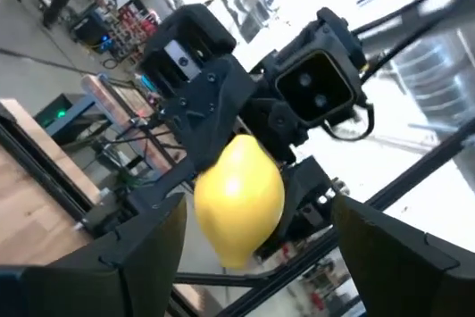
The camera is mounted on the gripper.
how far left-right is the lemon at (239, 208) relative to the hand
In centimeters, please.
Answer: left 0.6
What is the remaining forward travel for the fingers to reach the lemon at (239, 208)? In centimeters, please. Just the number.
Answer: 1.6
